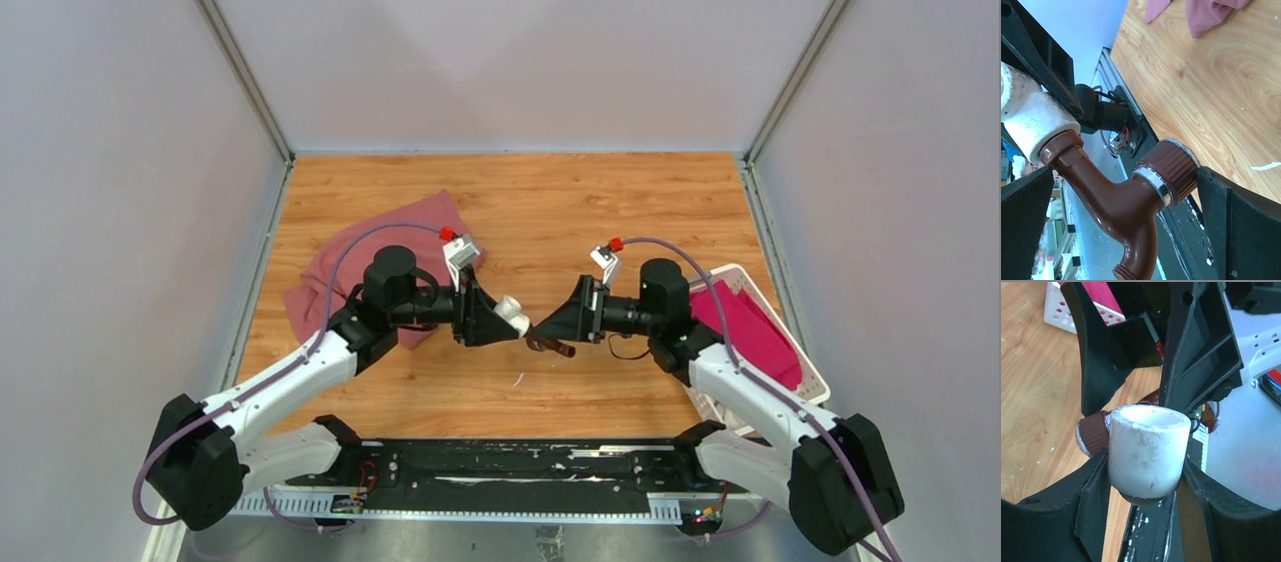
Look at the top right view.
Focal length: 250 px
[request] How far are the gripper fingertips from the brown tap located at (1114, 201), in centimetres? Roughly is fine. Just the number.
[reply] 2
